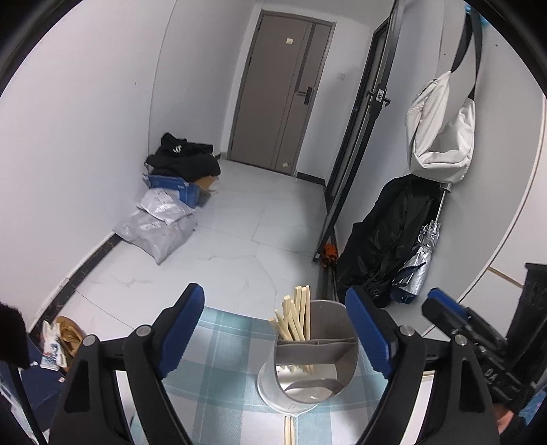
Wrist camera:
- For this image, determine the depth of the steel holder near x=309, y=359.
- 9.6 inches
- What's the depth to pixel x=397, y=265?
- 19.1 inches
- What's the straight distance from pixel x=389, y=396 over to the steel holder near x=309, y=359?
- 9.1 inches
- Could you work out the distance between pixel x=190, y=157 and pixel x=146, y=110?
- 16.2 inches
- What's the camera depth reading for pixel x=196, y=360?
- 11.4 inches
- Relative to the camera, is pixel x=301, y=134 nearer than pixel x=146, y=110?
- no
- What's the range from the camera to pixel x=190, y=157?
- 44.4 inches
- how far away is pixel x=389, y=396 from the camera in this shot
- 1.7 inches
